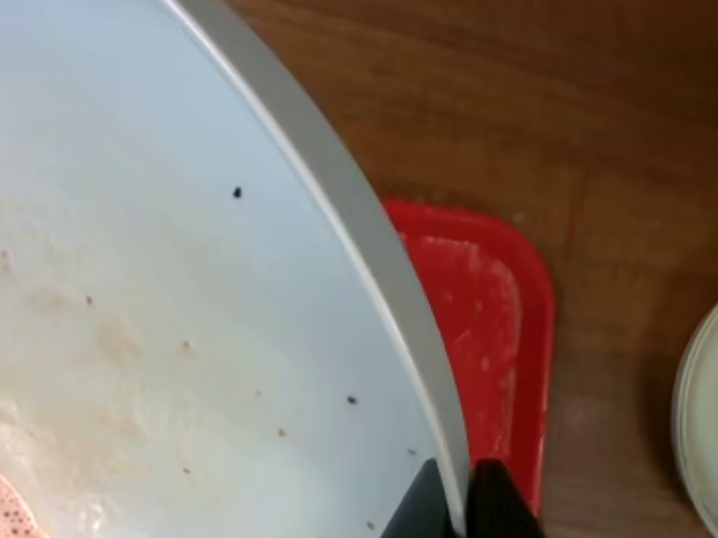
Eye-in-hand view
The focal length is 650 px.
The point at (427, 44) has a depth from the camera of 34 cm.
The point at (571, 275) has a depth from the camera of 34 cm.
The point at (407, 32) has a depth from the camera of 34 cm.
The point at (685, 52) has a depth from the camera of 36 cm.
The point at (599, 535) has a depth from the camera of 33 cm.
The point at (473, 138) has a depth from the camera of 34 cm.
